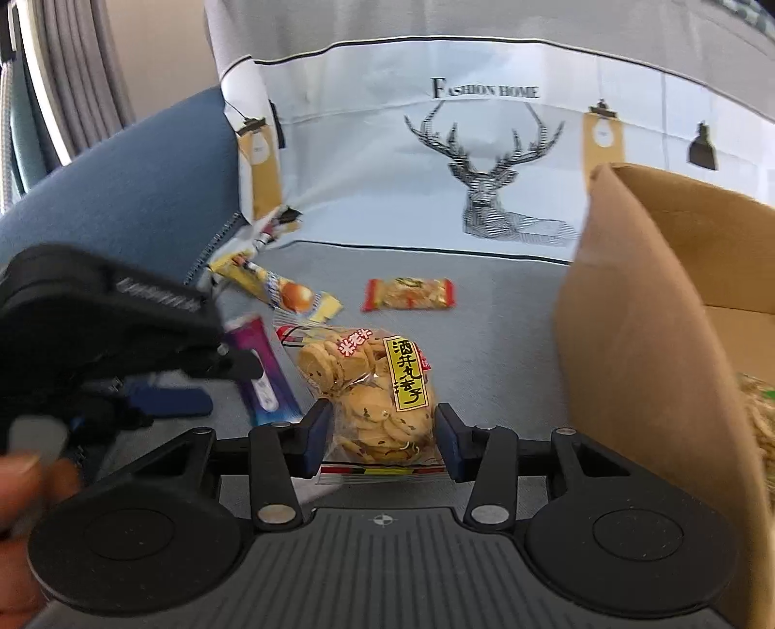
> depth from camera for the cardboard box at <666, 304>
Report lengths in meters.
Maybe 0.101 meters.
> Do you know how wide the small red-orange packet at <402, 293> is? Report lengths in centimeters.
Best guess: 2.4 centimeters.
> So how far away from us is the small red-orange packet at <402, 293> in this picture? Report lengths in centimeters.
I'd say 27.0 centimeters.
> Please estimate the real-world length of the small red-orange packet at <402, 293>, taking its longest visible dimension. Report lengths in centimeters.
That's around 6.8 centimeters.
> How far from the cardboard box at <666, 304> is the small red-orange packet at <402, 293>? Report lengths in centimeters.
It's about 19.1 centimeters.
